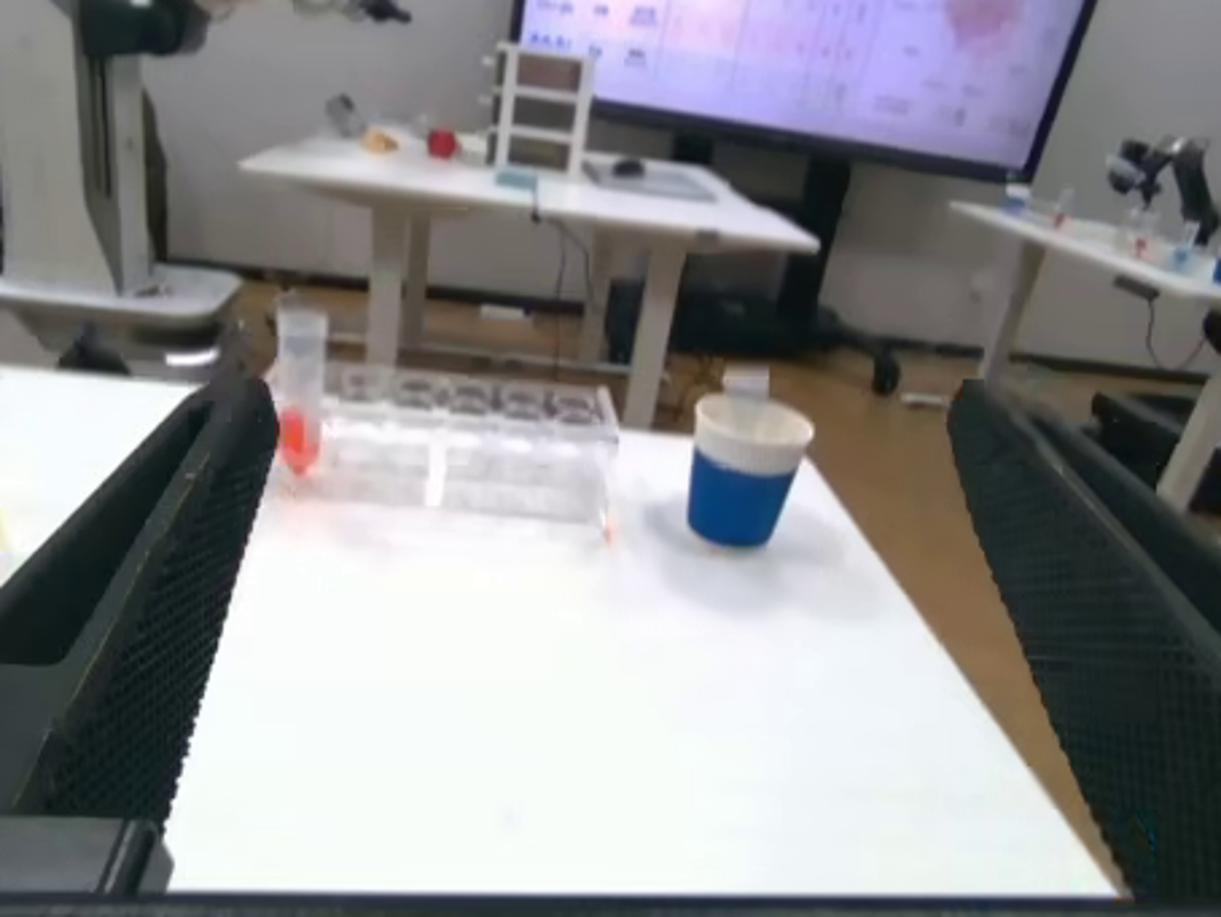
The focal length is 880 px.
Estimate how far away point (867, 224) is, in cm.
351.8
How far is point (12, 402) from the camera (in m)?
0.667
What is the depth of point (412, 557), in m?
0.549
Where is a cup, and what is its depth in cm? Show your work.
Location: (754, 431)
Edge pixels: (739, 547), (758, 398)
Size in pixels = √((758 − 739)² + (547 − 398)²) = 150 px
Actual size ≈ 10.3 cm
Depth = focal length × actual size / size in pixels = 880 × 10.3 / 150 = 60.4 cm
